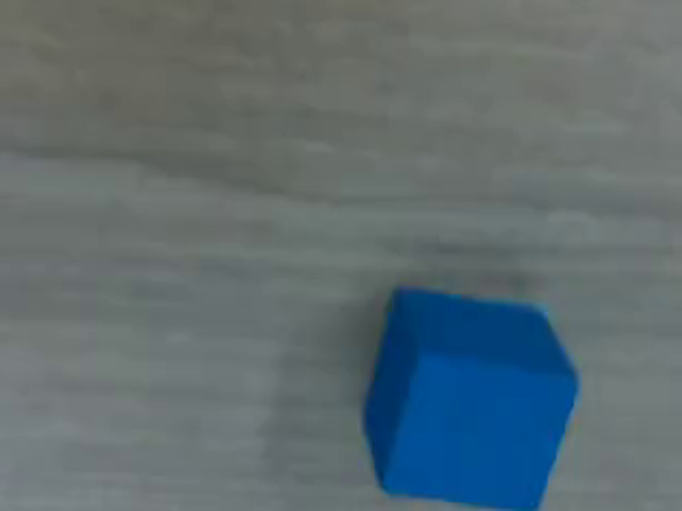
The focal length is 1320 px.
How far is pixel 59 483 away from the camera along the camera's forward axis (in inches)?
8.90

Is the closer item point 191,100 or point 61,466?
point 191,100

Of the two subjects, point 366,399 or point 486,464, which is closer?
point 486,464

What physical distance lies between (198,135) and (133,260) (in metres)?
0.02

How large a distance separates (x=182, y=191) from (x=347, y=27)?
0.04 metres

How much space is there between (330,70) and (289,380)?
0.176 ft

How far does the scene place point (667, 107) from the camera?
20.9 cm

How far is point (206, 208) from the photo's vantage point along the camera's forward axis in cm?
20.9

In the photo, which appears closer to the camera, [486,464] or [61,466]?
[486,464]

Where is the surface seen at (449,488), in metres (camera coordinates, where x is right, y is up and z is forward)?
(0.017, -0.036, 0.201)

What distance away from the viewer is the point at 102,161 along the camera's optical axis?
205 millimetres

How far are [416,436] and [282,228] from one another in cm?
4.0

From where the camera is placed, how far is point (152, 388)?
0.723 ft

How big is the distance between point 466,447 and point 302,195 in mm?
47

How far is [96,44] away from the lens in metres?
0.20

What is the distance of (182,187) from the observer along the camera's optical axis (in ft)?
0.68

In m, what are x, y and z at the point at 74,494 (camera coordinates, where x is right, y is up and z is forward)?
(-0.046, -0.041, 0.227)

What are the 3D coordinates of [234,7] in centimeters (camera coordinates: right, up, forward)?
(-1.6, 3.7, 19.8)

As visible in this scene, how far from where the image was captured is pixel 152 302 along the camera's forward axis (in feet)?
0.70

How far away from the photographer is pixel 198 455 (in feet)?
0.74
